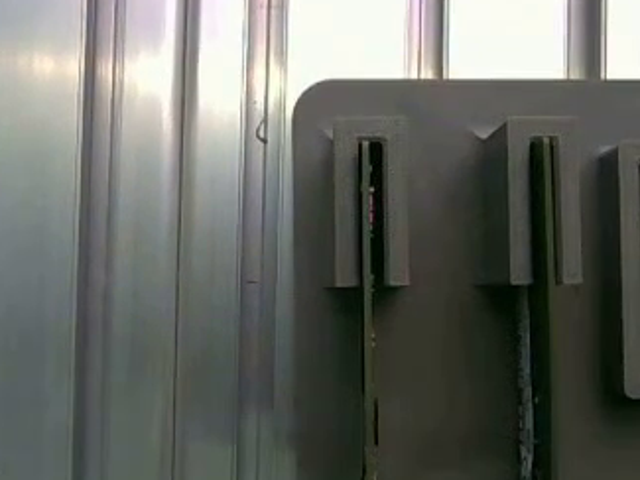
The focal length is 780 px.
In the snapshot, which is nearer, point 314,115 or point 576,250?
point 576,250

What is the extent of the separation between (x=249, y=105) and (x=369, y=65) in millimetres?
31

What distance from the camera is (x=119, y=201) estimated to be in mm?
191

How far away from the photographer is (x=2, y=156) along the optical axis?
190mm

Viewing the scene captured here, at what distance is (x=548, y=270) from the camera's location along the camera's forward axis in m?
0.16

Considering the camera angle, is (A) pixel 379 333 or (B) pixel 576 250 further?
(A) pixel 379 333

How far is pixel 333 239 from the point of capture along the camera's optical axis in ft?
0.54

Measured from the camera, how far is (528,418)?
0.17 meters

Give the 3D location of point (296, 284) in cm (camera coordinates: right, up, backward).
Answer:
(-0.6, -1.1, -18.4)

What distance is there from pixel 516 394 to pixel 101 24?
5.32 inches

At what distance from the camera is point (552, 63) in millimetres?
192

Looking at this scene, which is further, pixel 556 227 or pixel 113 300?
pixel 113 300

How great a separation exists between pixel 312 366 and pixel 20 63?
0.10 meters

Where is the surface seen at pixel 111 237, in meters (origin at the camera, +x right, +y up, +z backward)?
(-0.051, 0.001, -0.190)

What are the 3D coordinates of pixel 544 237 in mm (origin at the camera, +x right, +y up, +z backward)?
(46, 1, -157)

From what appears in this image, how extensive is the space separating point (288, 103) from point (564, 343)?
0.286 feet

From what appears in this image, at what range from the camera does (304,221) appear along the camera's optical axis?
0.18 metres

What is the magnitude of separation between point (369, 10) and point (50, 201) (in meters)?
0.09

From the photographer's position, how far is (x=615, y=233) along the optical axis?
17.6 cm

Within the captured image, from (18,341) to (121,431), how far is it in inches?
1.30

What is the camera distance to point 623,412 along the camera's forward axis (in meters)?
0.18
